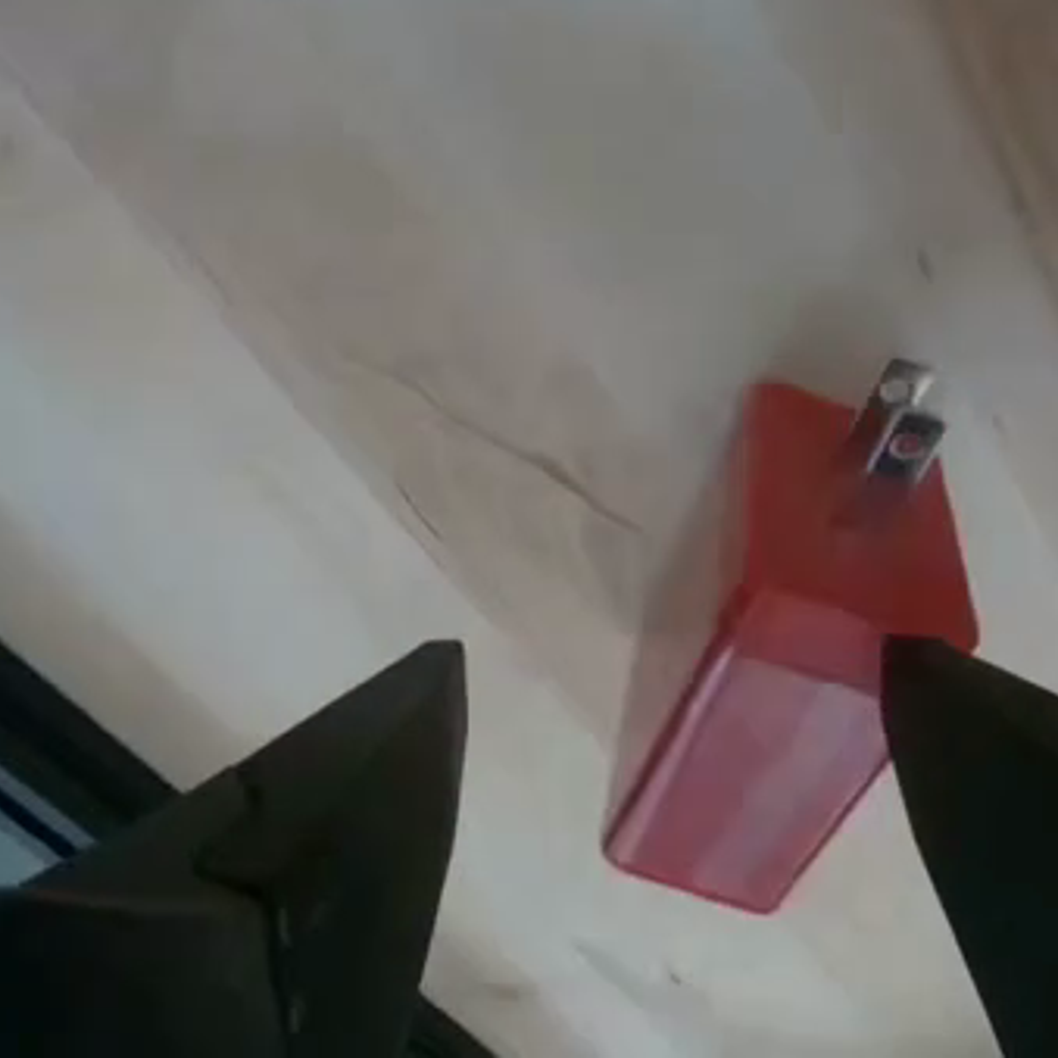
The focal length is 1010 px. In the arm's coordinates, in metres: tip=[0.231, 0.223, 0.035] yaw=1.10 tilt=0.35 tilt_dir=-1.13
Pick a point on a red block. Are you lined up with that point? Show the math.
Red block: at (797, 685)
Where the gripper would land: (706, 620)
Gap right in the picture ≈ 0.012 m
Gap up in the picture ≈ -0.006 m
Picture right, in the arm's axes = (cos(yaw), sin(yaw)) = (cos(1.10), sin(1.10)) = (0.454, 0.891)
Picture up, in the arm's axes = (-sin(yaw), cos(yaw)) = (-0.891, 0.454)
Move = gap right · picture right + gap up · picture up = 0.012 · (0.454, 0.891) + (-0.006) · (-0.891, 0.454) = (0.011, 0.008) m
Goal = tip + move = (0.231, 0.223) + (0.011, 0.008) = (0.242, 0.231) m
Distance to move = √(0.011² + 0.008²) = 0.014 m
Lined up (within 0.02 m)? 0.014 < 0.02, so yes
